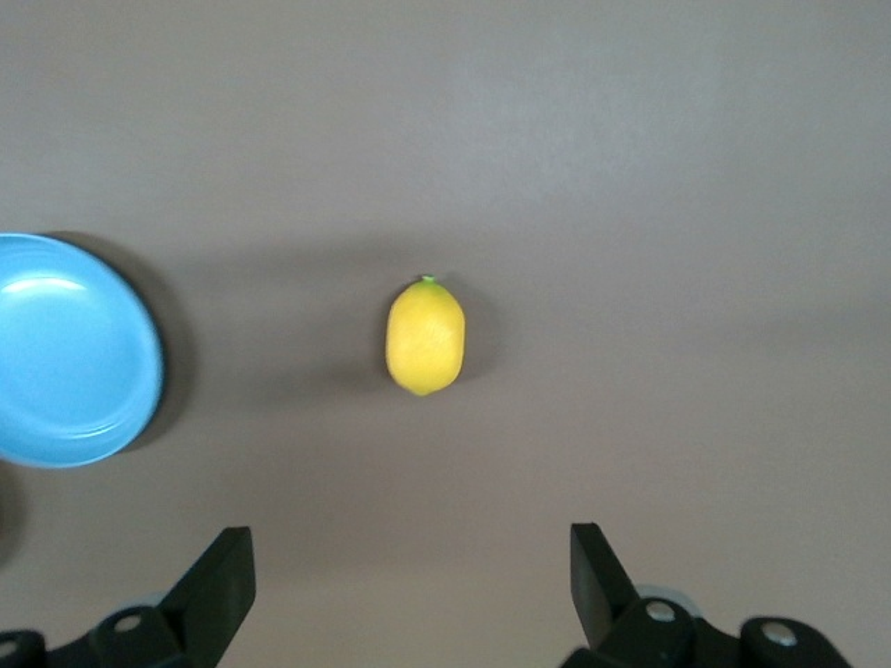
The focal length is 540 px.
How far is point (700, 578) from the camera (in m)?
0.514
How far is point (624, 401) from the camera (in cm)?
46.9
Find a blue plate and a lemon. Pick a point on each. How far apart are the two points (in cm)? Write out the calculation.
Blue plate: pixel (81, 361), depth ≈ 45.3 cm
Lemon: pixel (425, 323), depth ≈ 40.2 cm
Offset in the image plane ≈ 29.6 cm
Depth offset = 45.3 - 40.2 = 5.1 cm
Total distance = √(offset in the image plane² + depth offset²) = √(29.6² + 5.1²) = 30.0 cm
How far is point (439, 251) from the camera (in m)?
0.439
